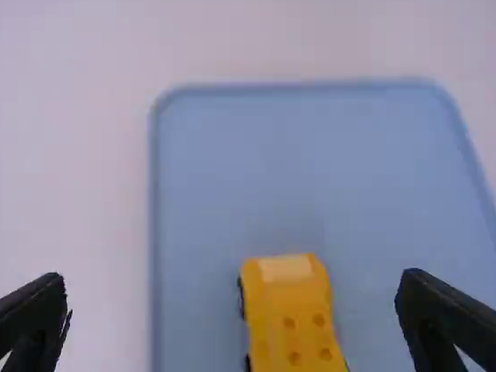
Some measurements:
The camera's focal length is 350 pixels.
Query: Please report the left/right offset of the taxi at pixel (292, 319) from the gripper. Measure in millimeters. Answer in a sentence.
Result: The horizontal offset in the image from the tool tip to the taxi at pixel (292, 319) is 33 mm right.
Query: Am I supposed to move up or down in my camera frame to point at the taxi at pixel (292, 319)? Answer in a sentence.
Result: For the jaws to point directly at the taxi at pixel (292, 319), the camera frame direction is down.
